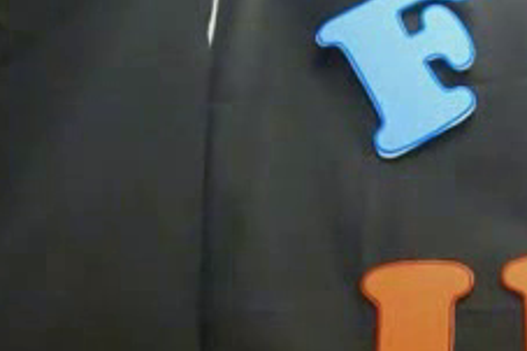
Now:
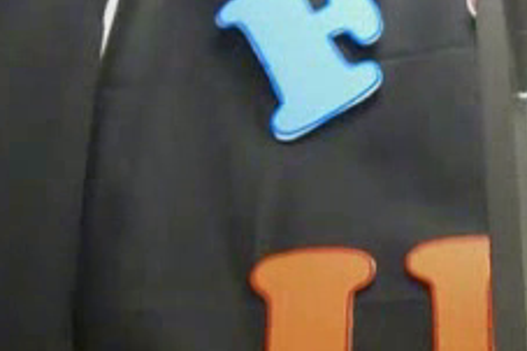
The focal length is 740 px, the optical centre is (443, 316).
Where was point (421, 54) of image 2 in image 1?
[511, 80]
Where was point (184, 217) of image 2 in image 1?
[295, 226]
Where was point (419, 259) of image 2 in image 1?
[512, 272]
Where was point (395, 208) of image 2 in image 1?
[491, 223]
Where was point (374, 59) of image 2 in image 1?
[468, 84]
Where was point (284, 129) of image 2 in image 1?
[386, 147]
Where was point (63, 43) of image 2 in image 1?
[172, 59]
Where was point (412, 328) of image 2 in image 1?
[506, 333]
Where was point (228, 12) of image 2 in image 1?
[327, 32]
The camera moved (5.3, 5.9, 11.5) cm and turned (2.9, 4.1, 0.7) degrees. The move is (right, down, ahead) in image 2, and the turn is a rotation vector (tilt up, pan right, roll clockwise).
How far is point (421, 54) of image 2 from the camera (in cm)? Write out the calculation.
In image 1: (511, 80)
Lens distortion: too large to triangulate
Estimated depth ≈ 93.6 cm
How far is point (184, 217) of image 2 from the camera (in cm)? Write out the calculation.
In image 1: (295, 226)
Lens distortion: too large to triangulate
Estimated depth ≈ 93.2 cm
